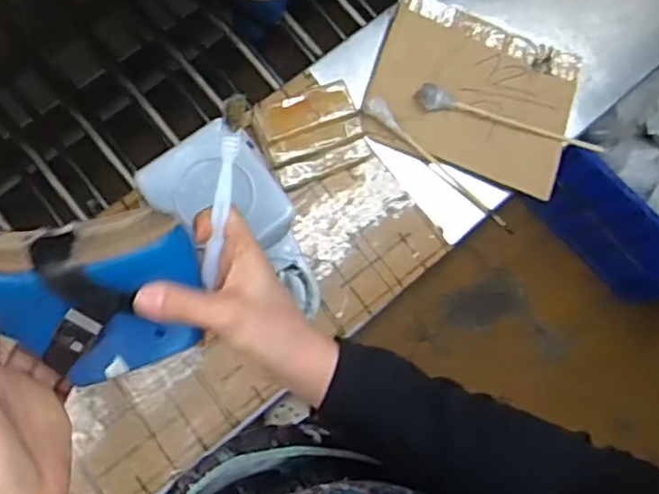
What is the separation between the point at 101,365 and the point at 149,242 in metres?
0.09

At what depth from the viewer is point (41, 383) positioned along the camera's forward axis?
17.04 inches

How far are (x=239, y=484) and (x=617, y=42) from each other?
61.8 centimetres

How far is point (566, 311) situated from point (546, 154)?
99.0 cm

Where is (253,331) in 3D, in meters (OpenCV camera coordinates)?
(-0.046, 0.048, 0.398)

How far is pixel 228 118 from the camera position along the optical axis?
42.3 centimetres

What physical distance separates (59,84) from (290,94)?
0.50 m

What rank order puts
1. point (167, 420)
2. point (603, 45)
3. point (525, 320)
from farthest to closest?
point (525, 320)
point (603, 45)
point (167, 420)

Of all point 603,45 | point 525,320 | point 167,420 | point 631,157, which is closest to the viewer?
point 167,420

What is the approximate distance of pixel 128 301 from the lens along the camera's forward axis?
382mm

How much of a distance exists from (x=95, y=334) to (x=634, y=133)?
3.976 feet

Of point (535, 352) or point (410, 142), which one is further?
point (535, 352)

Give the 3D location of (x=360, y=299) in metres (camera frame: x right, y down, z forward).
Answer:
(0.027, 0.047, 0.657)

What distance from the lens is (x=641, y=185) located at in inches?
51.80

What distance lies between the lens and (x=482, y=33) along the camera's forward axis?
72.2cm

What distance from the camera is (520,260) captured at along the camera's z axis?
1.59m

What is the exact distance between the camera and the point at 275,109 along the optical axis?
63.3 centimetres

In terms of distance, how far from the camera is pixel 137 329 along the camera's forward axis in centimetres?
39.8

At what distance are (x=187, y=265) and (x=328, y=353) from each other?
101 millimetres

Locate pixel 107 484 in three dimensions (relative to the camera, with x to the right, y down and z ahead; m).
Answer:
(-0.197, 0.205, 0.594)

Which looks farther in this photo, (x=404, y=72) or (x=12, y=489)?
(x=404, y=72)

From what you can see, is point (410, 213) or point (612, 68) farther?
point (612, 68)

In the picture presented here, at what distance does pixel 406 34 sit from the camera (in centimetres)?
70.2
